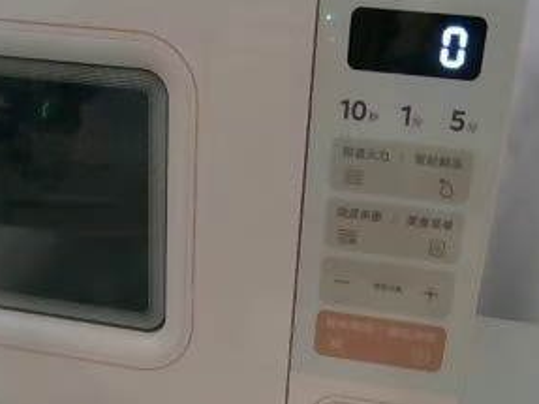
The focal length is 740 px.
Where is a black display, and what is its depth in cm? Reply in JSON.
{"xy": [421, 44], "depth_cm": 28.9}
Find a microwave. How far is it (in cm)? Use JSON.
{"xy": [111, 162], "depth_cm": 34.2}
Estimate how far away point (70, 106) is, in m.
0.334
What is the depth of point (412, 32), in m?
0.289
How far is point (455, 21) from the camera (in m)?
0.284
